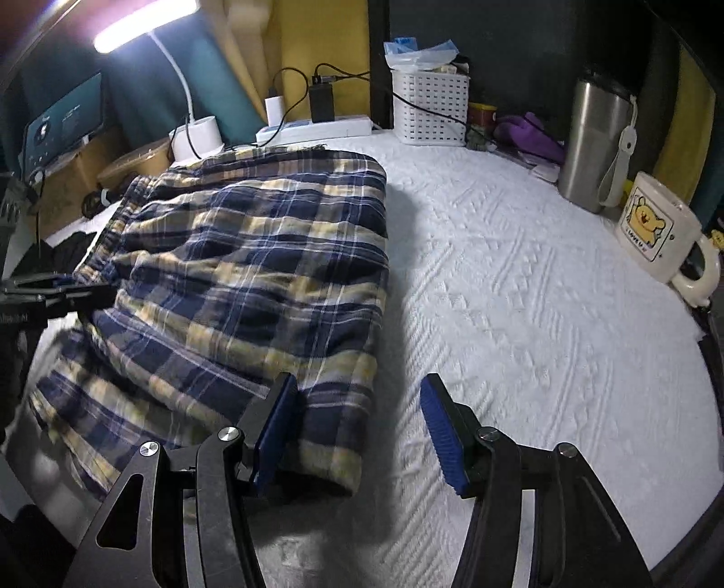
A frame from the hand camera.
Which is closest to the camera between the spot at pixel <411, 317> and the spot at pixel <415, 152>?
The spot at pixel <411, 317>.

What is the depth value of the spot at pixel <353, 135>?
366 mm.

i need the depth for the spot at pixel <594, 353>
120 mm.

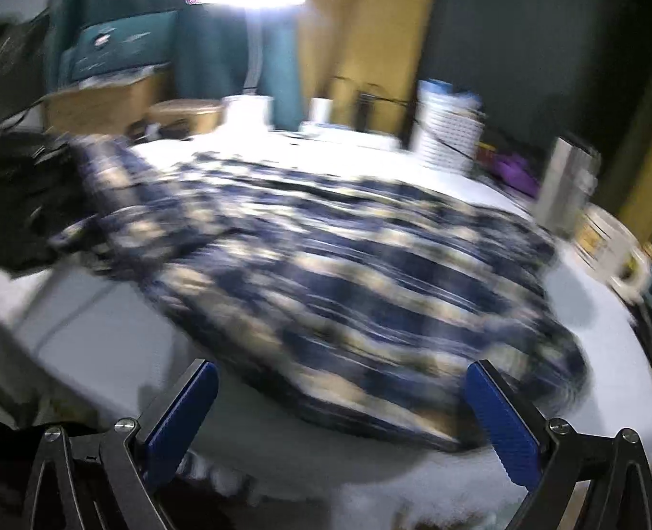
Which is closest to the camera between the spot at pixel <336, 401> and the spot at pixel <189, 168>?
The spot at pixel <336, 401>.

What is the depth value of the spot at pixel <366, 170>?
428 mm.

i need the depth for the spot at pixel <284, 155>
438 mm.

